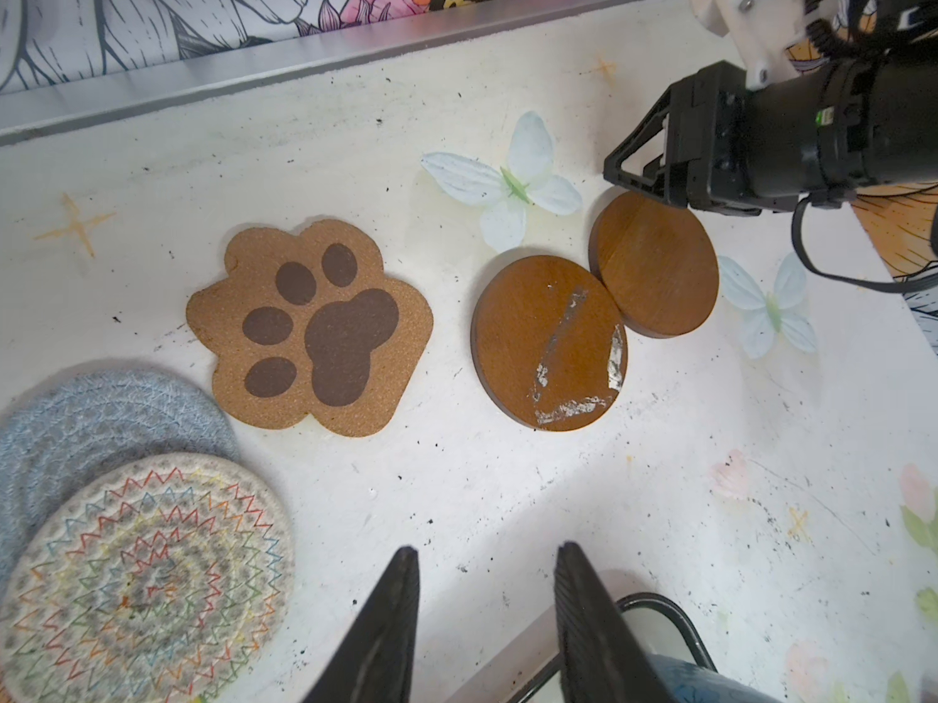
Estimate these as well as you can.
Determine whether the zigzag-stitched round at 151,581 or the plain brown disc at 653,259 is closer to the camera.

Should be the zigzag-stitched round.

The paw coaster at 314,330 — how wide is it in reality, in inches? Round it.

Close to 5 in.

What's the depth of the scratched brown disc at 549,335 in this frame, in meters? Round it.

Looks like 0.28 m.

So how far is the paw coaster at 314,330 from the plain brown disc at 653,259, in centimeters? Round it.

The distance is about 24 cm.

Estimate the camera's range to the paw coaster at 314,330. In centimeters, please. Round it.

About 24 cm from the camera.

